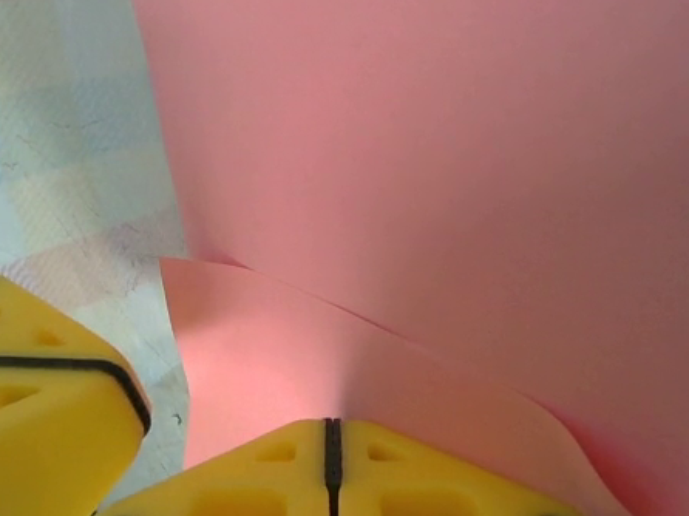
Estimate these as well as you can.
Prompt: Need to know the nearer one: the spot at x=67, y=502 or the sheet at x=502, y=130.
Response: Closer: the sheet at x=502, y=130

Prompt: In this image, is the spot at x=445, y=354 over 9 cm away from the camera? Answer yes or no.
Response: no

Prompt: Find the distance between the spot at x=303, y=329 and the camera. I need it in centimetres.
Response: Maybe 9.1 cm.

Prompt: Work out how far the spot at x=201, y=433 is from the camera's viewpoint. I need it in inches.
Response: Depth: 5.4 in.

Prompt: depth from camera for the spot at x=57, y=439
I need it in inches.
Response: Close to 3.3 in.

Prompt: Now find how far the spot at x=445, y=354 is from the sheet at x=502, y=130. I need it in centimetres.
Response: Around 2.8 cm, point to point.

